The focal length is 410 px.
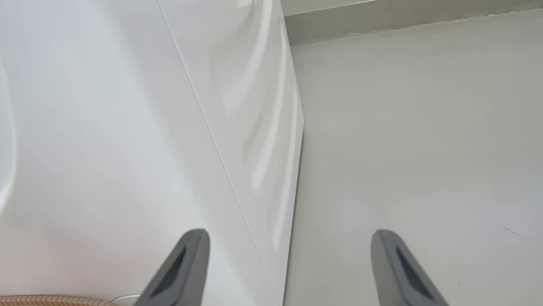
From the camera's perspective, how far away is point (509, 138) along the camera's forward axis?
52.2cm

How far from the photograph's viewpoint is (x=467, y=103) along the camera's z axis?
597mm

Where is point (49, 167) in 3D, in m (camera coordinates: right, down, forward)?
(-0.127, 0.009, 0.240)

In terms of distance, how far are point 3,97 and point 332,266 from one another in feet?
1.108

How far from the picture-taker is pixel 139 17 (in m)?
0.199

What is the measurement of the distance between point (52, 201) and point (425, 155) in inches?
17.21

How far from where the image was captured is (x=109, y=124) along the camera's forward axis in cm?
21.3

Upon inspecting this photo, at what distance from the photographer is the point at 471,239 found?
0.421 meters

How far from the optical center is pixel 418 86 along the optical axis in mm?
656

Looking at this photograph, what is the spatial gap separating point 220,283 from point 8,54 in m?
0.192

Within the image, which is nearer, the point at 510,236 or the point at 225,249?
the point at 225,249

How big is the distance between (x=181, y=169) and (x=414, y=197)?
34.2 cm

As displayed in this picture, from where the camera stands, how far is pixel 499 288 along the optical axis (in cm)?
37.1

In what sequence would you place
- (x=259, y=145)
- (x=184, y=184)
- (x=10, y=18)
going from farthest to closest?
(x=259, y=145)
(x=184, y=184)
(x=10, y=18)

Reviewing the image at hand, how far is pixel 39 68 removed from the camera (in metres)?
0.199

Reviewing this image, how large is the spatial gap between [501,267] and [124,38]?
385 mm

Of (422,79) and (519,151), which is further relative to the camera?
(422,79)

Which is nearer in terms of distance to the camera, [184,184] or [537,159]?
[184,184]

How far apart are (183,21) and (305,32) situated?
63.2 centimetres

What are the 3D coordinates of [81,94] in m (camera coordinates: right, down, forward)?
(-0.091, -0.027, 0.204)

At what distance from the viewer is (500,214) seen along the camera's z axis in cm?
43.7

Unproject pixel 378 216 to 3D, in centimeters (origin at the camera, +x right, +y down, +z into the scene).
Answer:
(12.4, 7.5, 47.8)

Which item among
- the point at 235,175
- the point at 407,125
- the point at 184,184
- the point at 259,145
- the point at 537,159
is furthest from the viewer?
the point at 407,125
